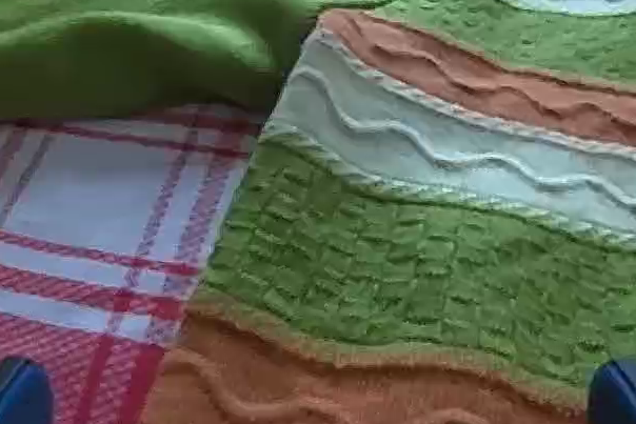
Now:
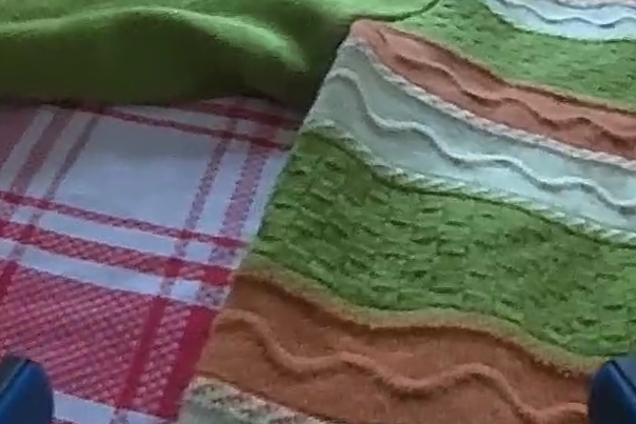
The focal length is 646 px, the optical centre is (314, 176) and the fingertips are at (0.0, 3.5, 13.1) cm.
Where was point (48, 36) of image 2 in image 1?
out of view
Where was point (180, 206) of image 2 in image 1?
[134, 230]
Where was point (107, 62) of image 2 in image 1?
[60, 75]
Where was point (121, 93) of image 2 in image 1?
[77, 107]
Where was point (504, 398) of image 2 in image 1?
out of view
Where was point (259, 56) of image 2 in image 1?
[219, 58]
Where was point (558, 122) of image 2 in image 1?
[561, 111]
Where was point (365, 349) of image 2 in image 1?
[330, 392]
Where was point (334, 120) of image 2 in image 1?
[297, 125]
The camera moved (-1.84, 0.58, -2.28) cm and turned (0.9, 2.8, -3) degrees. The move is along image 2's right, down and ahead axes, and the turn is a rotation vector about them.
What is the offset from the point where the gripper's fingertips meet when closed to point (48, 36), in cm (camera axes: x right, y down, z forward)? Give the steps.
Same point in image 1: out of view, so can't triangulate
Depth by eye ~ 21.5 cm
Right of the camera ~ -9.6 cm
Down from the camera ~ -5.1 cm
From the fingertips = (right, down, depth) - fingertips = (-9.6, -5.1, 21.5) - (0.0, 3.5, 13.1) = (-9.6, -8.6, 8.4) cm
Between the fingers? no
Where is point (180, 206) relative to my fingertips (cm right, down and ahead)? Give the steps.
Same point in image 1: (134, 230)
Lens distortion: small
With the camera's turn undone = (134, 230) rotated by (-0.9, -2.8, 3) degrees = (96, 231)
Disparity in x = 96 - 180 = -84 px
Pixels from centre = 96 - 314 = -218 px
Depth = (focal length * move right - pixels from centre * move ahead) / disparity = (646 * (-1.84) - (-218) * (-2.28)) / (-84) = (-1188.64 - 497.04) / (-84) = -1685.68 / (-84) = 20.1 cm
Right of the camera = (x - centre x) * depth / focal length = (180 - 314) * 20.1 / 646 = -4.2 cm
Down from the camera = (y - centre y) * depth / focal length = (206 - 176) * 20.1 / 646 = 0.9 cm
From the fingertips = (right, down, depth) - fingertips = (-4.2, 0.9, 20.1) - (0.0, 3.5, 13.1) = (-4.2, -2.6, 7.0) cm
Between the fingers? no
